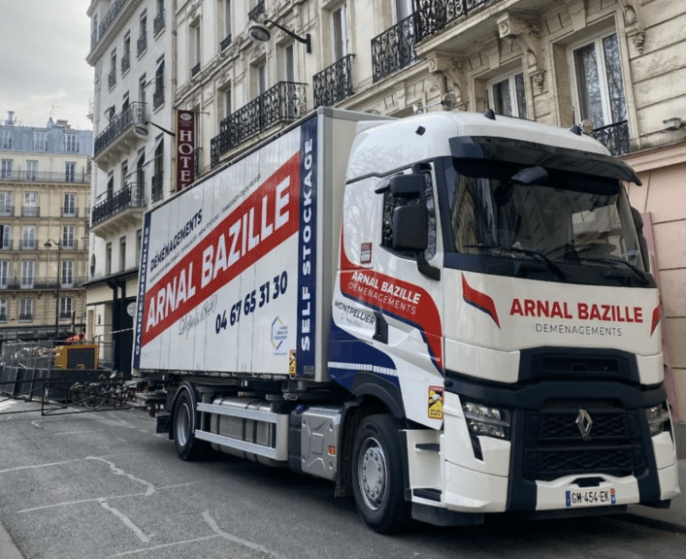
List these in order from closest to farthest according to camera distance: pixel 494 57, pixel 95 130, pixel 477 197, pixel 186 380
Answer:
pixel 477 197
pixel 186 380
pixel 494 57
pixel 95 130

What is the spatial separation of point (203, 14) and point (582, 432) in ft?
76.6

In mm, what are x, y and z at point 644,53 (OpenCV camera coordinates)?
(4262, -3186, 9998)

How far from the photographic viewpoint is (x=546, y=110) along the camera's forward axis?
37.5 ft

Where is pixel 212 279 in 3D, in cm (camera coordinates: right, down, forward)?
(-176, -1, 962)

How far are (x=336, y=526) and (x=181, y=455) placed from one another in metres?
4.47

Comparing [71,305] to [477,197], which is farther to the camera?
[71,305]

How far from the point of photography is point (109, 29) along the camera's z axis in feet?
114

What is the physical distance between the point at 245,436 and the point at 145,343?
15.3ft

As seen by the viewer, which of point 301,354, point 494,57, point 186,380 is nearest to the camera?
point 301,354

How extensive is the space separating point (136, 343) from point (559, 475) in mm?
9298

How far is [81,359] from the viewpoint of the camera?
68.1ft

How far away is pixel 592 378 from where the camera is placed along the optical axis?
18.0ft

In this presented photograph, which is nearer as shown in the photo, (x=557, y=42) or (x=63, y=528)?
(x=63, y=528)

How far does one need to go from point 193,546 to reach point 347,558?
1289 mm

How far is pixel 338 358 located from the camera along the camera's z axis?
6.72 meters

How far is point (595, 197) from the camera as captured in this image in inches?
241

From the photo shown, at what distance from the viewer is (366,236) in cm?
643

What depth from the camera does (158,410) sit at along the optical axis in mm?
11621

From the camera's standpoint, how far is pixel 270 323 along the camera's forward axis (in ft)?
26.0

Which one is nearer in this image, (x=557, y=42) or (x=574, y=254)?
(x=574, y=254)

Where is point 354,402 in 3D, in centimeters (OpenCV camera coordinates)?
(11, 112, 646)

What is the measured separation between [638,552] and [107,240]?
30958 mm
